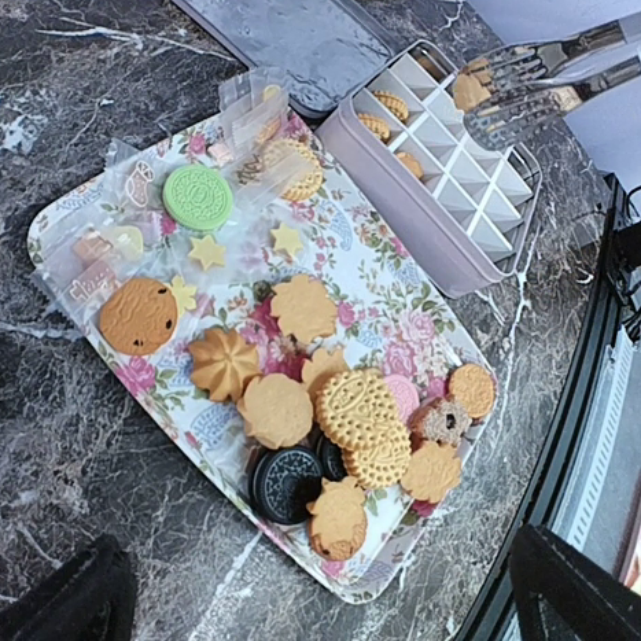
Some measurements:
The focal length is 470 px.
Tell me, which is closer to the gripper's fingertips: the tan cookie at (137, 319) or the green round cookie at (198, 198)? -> tan cookie
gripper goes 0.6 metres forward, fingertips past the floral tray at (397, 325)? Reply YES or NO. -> YES.
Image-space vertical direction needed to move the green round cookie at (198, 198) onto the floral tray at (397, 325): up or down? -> down
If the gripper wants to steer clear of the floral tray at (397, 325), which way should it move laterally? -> left
